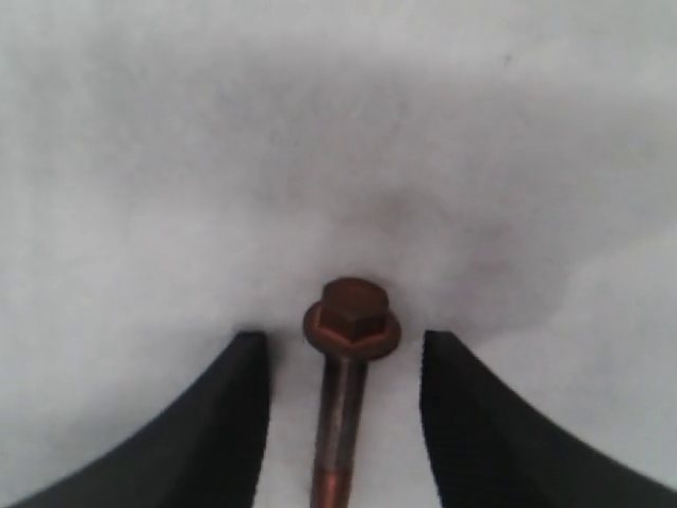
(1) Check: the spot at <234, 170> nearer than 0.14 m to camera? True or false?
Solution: true
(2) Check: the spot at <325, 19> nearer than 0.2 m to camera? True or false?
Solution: true
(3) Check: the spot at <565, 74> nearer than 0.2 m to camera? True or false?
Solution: true
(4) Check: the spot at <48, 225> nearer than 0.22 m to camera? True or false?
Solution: true
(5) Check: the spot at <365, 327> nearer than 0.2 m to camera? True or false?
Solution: true
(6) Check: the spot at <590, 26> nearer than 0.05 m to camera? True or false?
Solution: false
